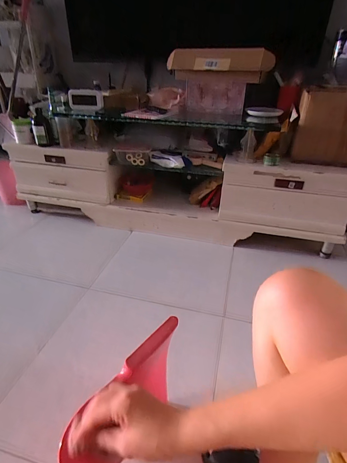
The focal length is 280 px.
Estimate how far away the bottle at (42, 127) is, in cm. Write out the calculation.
Edge pixels: (36, 107), (46, 146)
Physical size ≈ 19.0 cm
Apparent size = sqrt((46 - 36)^2 + (146 - 107)^2) = 40 px
Depth = focal length * physical size / apparent size = 280 * 19.0 / 40 = 133.0 cm
